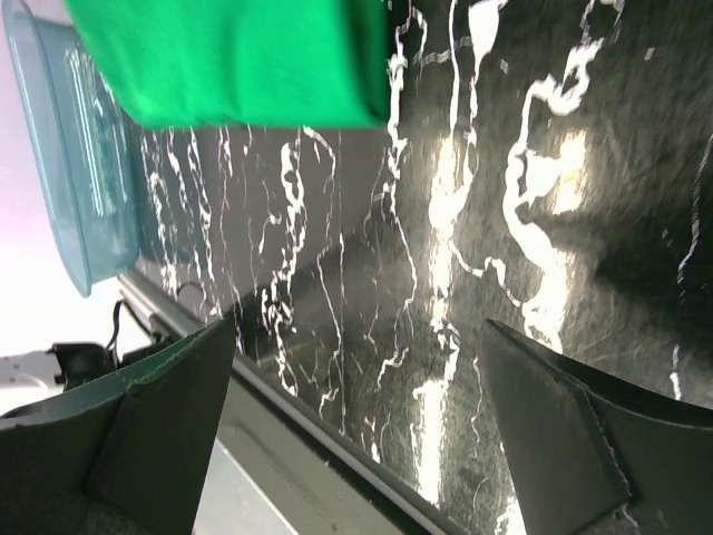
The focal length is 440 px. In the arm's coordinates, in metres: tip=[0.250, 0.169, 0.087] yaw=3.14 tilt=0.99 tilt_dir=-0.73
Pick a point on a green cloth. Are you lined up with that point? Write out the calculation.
Green cloth: pixel (182, 61)
Spot straight below the gripper: (483, 283)
Gap right in the picture ≈ -0.148 m
Gap up in the picture ≈ 0.106 m
Picture right, in the arm's axes = (cos(yaw), sin(yaw)) = (cos(3.14), sin(3.14)) = (-1.000, 0.002)
Picture up, in the arm's axes = (-sin(yaw), cos(yaw)) = (-0.002, -1.000)
Move = gap right × picture right + gap up × picture up = -0.148 × (-1.000, 0.002) + 0.106 × (-0.002, -1.000) = (0.148, -0.106) m
Goal = tip + move = (0.250, 0.169) + (0.148, -0.106) = (0.398, 0.063) m
Length of the move = √(0.148² + (-0.106)²) = 0.182 m
Lined up (within 0.02 m)? 0.182 ≥ 0.02, so no
